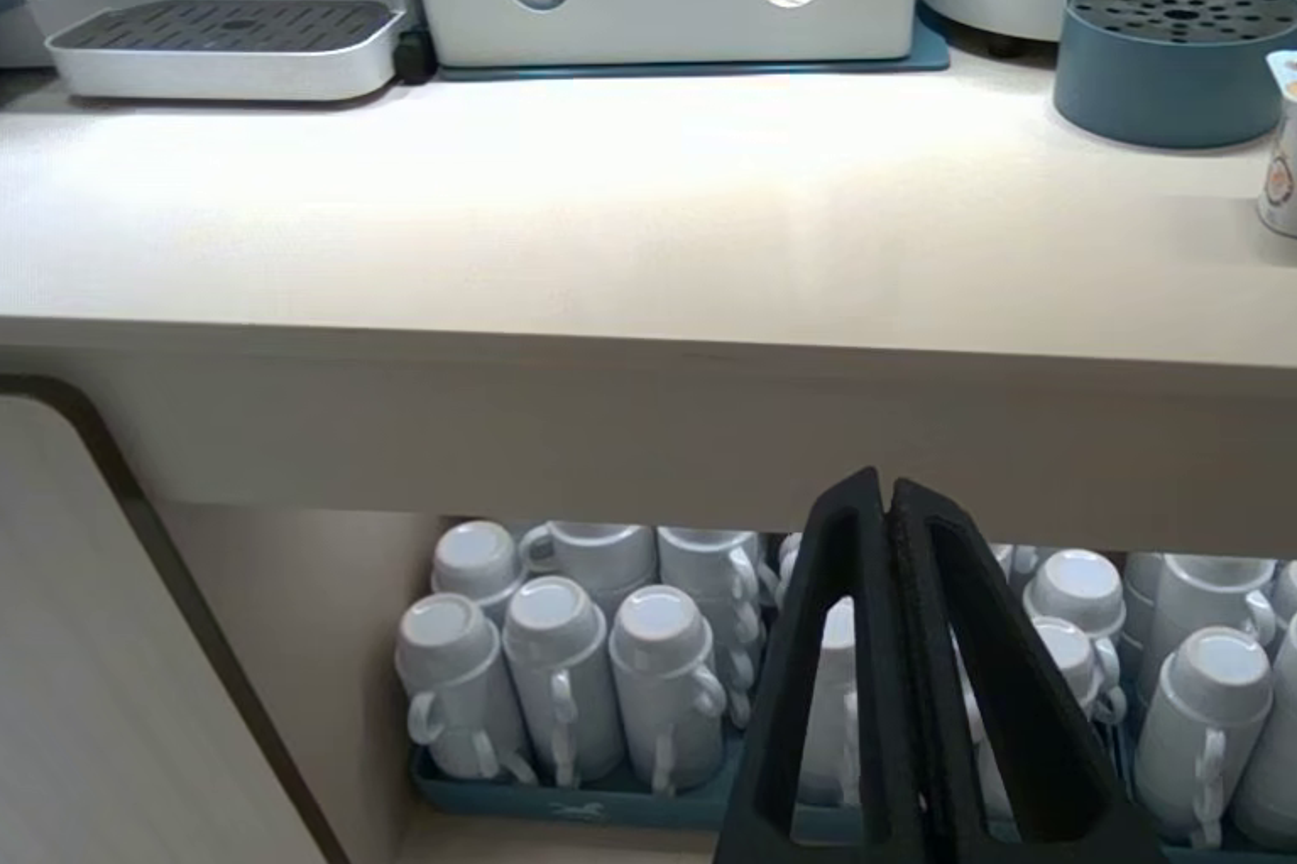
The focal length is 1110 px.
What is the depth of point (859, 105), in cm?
59.3
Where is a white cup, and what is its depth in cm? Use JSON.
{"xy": [447, 658], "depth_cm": 74.7}
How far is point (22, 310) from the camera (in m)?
0.45
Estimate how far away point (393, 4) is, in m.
0.64
